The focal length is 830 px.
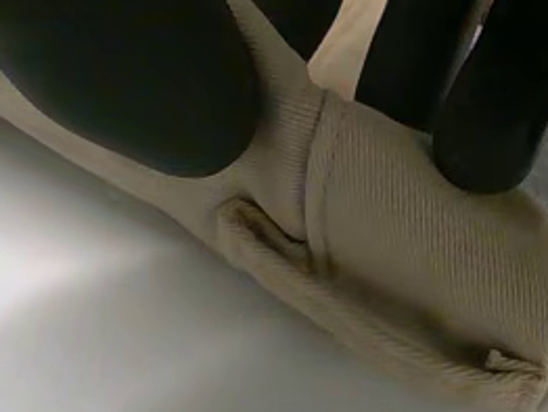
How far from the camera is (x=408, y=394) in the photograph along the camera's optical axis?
145mm

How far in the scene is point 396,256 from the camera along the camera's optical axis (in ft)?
0.42

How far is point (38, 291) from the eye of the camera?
0.475 feet

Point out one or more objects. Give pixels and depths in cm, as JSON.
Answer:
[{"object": "waistband", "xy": [425, 249], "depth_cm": 12.4}]

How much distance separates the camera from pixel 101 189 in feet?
0.53

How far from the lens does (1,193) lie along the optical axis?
0.16 meters

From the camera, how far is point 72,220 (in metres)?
0.15

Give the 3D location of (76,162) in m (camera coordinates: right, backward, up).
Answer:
(-0.038, -0.164, 0.008)

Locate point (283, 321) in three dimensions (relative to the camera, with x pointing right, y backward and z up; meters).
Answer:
(0.002, -0.149, -0.021)

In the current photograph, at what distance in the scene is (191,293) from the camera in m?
0.15

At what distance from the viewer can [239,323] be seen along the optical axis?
0.484 feet
